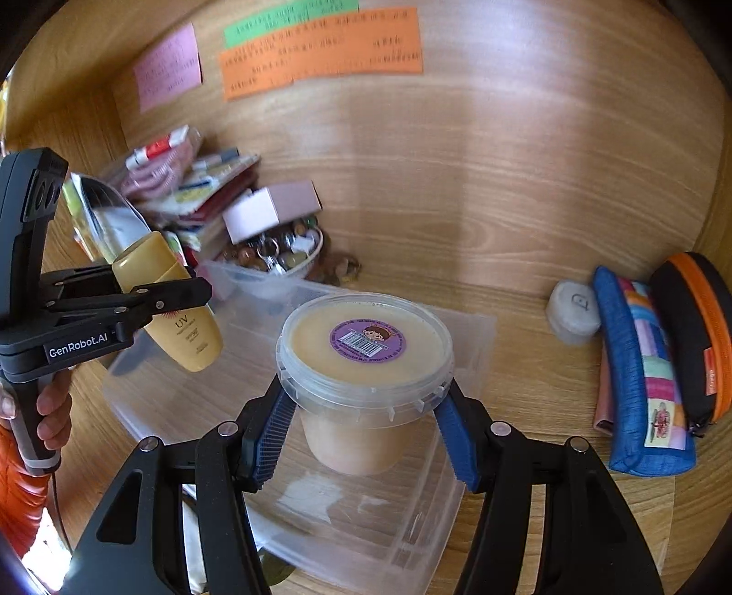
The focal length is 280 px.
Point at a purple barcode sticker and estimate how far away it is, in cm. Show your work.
Pixel: (362, 339)
Edges: (330, 340), (405, 340)
Apparent span = 405 - 330 = 75 px
True span: about 2.7 cm
Depth = focal length * true span / apparent span = 280 * 2.7 / 75 = 10.1 cm
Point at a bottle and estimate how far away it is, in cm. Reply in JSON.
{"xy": [189, 335], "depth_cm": 16.0}
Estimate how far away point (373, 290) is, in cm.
30.2
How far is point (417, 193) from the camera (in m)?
0.25
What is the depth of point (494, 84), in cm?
15.1
